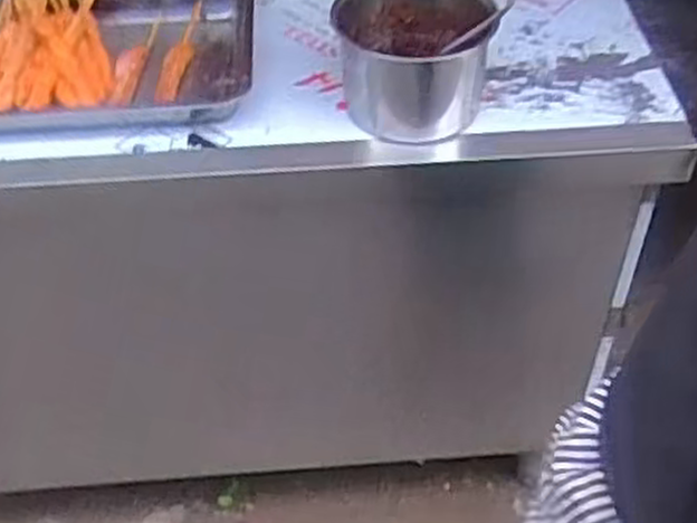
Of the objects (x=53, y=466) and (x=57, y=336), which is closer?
(x=57, y=336)

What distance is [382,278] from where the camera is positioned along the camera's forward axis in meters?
1.16

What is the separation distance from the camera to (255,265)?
3.674 ft

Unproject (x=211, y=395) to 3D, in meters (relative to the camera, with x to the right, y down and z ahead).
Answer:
(-0.203, 0.198, 1.339)

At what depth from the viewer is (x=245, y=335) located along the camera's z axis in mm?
1246

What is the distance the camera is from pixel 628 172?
1.01 m

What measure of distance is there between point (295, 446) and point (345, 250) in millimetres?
462

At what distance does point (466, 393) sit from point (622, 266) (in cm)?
33.4

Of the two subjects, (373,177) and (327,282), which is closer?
(373,177)

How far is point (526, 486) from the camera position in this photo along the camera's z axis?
5.170 ft

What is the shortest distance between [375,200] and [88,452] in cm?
67.1

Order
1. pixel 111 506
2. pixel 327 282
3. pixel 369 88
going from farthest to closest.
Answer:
pixel 111 506 > pixel 327 282 > pixel 369 88

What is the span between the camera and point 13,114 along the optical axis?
0.95 meters

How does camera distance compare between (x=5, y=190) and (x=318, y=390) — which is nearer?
(x=5, y=190)

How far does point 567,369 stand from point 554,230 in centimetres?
33.1

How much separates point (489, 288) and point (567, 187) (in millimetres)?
219

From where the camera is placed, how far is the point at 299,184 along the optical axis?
976 millimetres

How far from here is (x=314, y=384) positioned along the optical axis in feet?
4.40

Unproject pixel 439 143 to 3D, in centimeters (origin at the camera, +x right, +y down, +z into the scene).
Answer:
(10.1, -13.0, 97.9)

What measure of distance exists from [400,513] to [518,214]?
751 millimetres

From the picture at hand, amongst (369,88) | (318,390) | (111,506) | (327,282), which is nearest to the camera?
(369,88)

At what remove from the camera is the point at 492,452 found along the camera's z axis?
4.857ft

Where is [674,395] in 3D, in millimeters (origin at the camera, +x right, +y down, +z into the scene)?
(95, 39, 258)
